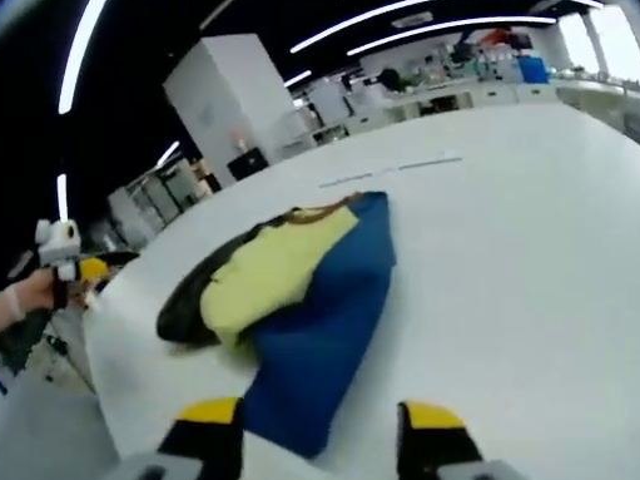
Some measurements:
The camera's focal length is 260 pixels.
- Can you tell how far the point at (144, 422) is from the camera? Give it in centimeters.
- About 18 cm.
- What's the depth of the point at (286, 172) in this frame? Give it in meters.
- About 0.90 m from the camera.
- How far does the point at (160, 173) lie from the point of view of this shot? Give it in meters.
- About 5.23 m.
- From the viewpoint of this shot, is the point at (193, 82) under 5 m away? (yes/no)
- Yes.
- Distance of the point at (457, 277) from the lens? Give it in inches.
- About 7 in.
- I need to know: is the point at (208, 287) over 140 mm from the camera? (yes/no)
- Yes.
